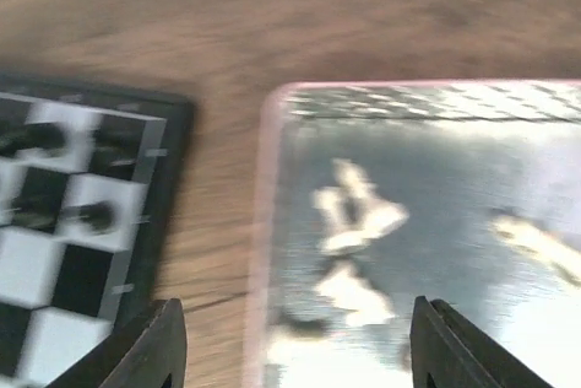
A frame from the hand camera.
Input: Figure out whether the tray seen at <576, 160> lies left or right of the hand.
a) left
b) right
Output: b
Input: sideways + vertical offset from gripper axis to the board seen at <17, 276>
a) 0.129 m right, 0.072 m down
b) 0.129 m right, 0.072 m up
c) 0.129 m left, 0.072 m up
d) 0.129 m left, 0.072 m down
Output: d
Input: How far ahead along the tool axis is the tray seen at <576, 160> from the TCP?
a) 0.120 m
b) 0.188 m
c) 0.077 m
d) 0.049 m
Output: a
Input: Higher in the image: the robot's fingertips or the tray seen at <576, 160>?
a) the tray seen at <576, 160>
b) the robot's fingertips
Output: a
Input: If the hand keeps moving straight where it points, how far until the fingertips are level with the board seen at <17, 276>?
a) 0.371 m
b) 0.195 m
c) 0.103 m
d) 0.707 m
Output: c
